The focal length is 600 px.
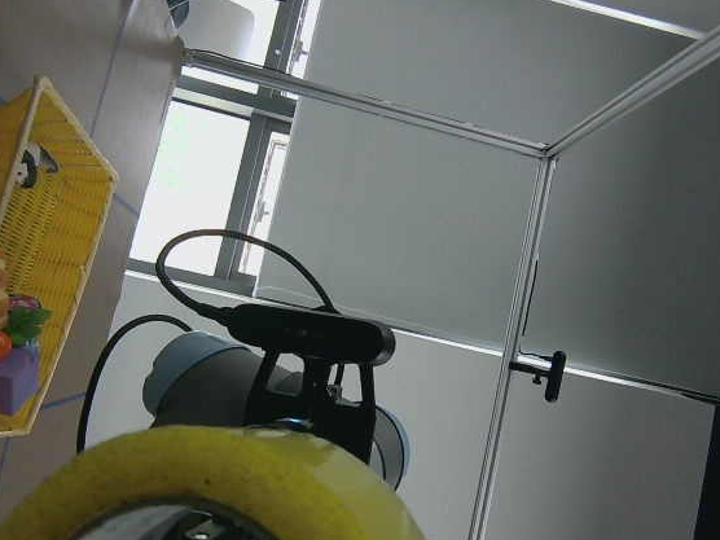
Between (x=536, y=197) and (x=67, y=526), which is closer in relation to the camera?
(x=67, y=526)

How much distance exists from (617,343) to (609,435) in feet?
1.09

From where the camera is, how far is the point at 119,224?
4.006ft

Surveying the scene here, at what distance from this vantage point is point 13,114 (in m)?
0.65

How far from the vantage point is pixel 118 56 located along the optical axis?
3.330 feet

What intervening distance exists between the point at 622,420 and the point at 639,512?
0.34m

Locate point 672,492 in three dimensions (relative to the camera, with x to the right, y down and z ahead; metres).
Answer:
(1.139, 0.812, 2.133)

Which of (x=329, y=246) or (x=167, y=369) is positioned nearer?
(x=167, y=369)

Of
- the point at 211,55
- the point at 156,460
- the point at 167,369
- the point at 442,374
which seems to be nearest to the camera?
the point at 156,460

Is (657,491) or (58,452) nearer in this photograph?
(58,452)

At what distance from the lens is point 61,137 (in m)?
0.76

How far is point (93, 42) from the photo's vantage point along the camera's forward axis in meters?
0.91

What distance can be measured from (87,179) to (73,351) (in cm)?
39.4

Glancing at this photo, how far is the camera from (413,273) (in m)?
2.10

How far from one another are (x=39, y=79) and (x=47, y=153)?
0.14 metres

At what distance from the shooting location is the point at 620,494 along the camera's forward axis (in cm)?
211.8

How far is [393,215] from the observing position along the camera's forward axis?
2.10 meters

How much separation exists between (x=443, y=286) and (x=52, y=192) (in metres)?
1.46

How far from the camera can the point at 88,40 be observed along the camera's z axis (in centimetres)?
89.1

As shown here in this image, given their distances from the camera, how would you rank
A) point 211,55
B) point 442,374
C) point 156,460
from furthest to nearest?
point 442,374, point 211,55, point 156,460

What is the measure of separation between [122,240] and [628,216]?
1.76 m

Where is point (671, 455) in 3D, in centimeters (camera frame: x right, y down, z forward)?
(113.5, 67.5, 214.0)

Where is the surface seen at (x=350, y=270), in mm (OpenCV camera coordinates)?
(-33, 0, 2089)
